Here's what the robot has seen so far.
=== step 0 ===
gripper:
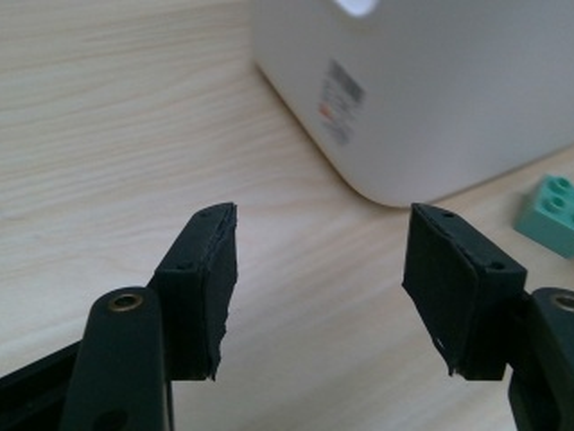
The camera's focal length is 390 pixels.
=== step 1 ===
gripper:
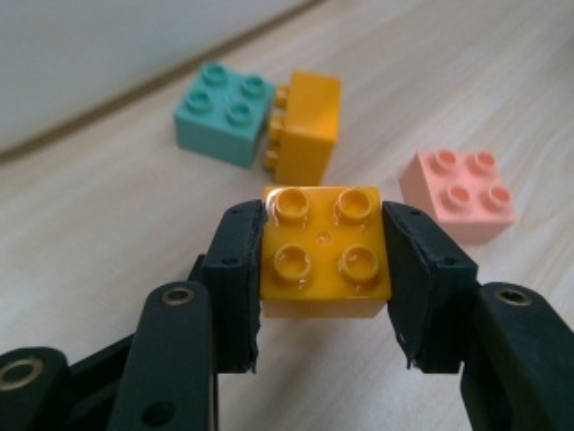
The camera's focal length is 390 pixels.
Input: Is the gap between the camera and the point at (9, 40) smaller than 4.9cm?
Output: No
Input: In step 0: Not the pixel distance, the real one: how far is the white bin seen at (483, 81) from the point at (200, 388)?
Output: About 15.0cm
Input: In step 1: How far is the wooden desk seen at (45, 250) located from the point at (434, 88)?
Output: About 18.9cm
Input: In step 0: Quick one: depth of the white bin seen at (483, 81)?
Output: About 13.2cm
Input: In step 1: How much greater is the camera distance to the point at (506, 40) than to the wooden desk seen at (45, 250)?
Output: About 10.6cm
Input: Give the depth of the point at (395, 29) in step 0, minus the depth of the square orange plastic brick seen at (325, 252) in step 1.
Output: 4.4cm
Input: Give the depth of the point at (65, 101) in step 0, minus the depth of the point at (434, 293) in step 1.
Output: 15.3cm
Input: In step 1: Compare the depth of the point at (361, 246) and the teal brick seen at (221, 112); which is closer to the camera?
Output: The point at (361, 246)
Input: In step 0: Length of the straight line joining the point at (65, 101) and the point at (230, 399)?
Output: About 19.0cm
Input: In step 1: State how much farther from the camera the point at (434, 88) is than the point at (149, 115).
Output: About 3.7cm
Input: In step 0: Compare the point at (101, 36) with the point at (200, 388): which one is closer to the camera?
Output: The point at (200, 388)
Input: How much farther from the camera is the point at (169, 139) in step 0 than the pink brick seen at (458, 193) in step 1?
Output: 7.6cm
